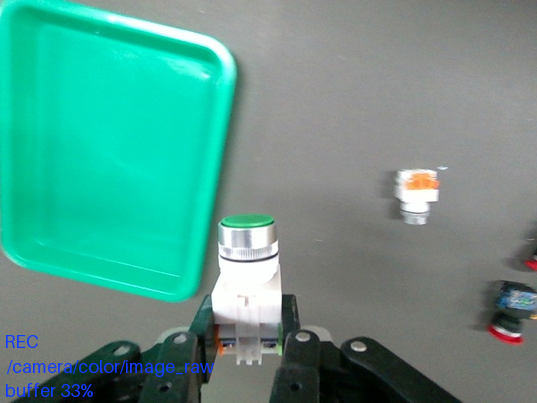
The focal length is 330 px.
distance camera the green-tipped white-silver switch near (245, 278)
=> approximately 14.0 centimetres
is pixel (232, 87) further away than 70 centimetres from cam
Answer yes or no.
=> no
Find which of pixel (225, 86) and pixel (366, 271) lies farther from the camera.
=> pixel (366, 271)
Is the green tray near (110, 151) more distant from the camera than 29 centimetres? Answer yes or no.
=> yes
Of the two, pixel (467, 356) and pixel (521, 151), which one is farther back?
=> pixel (467, 356)
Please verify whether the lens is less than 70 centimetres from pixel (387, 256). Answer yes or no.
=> yes
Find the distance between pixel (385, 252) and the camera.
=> approximately 42.8 centimetres
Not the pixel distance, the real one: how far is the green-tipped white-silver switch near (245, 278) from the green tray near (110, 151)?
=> approximately 34.5 centimetres
